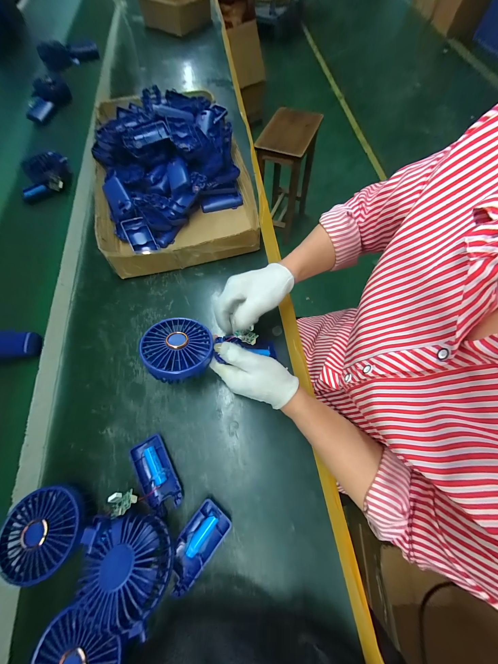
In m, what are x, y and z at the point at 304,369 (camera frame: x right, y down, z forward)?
(0.096, 0.065, 0.384)

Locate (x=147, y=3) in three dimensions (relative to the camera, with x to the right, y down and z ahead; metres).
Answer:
(-0.386, -1.251, 0.850)

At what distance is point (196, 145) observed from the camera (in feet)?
1.546

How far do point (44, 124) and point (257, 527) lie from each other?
1087 mm

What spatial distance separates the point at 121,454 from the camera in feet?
1.080

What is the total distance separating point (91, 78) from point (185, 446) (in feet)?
4.133

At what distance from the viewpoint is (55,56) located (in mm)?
760

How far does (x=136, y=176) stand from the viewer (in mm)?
482

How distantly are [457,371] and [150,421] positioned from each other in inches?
15.01

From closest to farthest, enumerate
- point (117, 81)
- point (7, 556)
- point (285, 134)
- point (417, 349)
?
point (417, 349) → point (7, 556) → point (117, 81) → point (285, 134)

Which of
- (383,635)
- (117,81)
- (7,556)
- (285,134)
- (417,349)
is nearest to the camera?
(417,349)

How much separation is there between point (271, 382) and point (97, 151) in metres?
0.612

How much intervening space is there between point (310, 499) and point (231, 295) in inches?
11.58

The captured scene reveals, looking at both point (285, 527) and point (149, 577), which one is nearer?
point (149, 577)

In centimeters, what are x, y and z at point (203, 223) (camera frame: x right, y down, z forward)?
(-10.0, -23.7, 48.8)

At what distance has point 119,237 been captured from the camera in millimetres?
448

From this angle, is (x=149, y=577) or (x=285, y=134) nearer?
(x=149, y=577)

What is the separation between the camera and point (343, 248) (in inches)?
13.94

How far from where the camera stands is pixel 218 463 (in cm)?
32.1

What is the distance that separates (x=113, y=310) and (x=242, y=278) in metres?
0.263

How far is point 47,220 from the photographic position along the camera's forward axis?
1.549ft

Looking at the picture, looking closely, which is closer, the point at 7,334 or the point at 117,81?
the point at 7,334

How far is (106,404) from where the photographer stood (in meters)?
0.343
